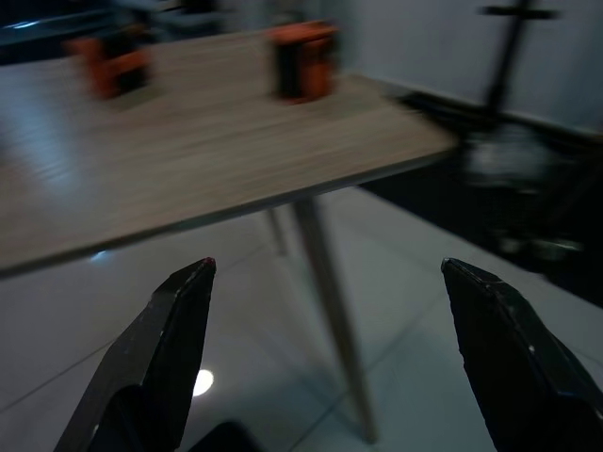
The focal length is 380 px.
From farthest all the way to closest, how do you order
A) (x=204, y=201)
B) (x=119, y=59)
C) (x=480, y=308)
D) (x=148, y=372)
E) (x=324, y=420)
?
1. (x=324, y=420)
2. (x=119, y=59)
3. (x=204, y=201)
4. (x=480, y=308)
5. (x=148, y=372)

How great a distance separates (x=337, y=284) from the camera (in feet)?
1.846

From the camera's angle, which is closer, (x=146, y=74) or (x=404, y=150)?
(x=404, y=150)

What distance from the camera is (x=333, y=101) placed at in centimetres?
48.0

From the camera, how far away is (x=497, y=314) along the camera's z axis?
0.079 meters

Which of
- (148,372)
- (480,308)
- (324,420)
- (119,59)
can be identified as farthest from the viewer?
(324,420)

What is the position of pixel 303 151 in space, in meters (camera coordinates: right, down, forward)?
(0.002, -0.078, 0.385)

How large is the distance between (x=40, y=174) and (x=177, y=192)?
155mm

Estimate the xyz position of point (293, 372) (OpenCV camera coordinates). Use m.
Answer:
(-0.020, 0.354, 0.912)

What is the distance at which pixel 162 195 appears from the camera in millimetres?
332

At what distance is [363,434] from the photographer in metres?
0.800

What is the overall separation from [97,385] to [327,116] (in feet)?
1.372

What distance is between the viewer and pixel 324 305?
1.902 feet

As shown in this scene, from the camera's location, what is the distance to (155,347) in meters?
0.070

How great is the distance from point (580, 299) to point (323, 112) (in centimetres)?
97.0

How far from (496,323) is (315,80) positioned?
0.430m

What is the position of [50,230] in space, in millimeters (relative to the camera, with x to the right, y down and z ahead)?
(-203, 2, 299)

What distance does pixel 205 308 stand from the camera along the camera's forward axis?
0.100 m

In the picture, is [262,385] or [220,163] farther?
[262,385]

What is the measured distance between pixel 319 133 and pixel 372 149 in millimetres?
65

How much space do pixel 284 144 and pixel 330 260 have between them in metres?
0.203

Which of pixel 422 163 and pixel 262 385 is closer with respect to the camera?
pixel 422 163

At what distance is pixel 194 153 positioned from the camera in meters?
0.390
